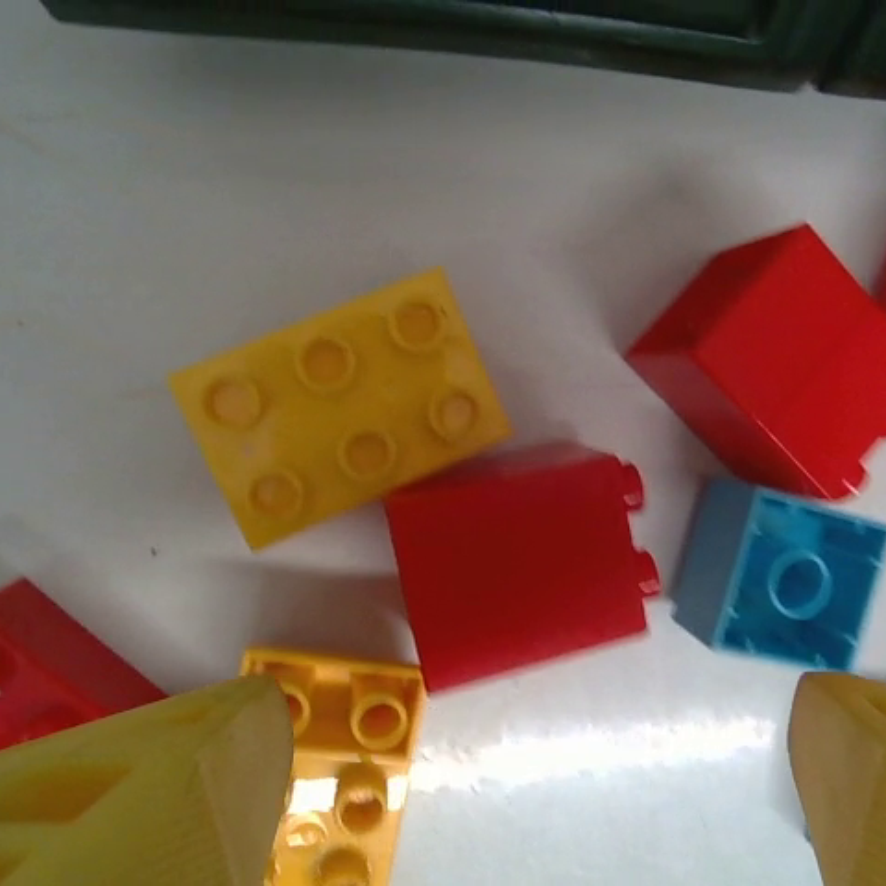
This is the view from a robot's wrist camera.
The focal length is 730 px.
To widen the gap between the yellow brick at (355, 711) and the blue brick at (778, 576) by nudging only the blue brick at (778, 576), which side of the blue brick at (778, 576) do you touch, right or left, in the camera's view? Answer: left
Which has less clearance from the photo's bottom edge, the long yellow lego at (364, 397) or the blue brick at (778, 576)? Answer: the blue brick
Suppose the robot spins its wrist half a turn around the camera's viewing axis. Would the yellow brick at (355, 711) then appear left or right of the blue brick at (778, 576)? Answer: right
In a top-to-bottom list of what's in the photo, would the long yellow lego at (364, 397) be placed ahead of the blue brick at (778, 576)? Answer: yes
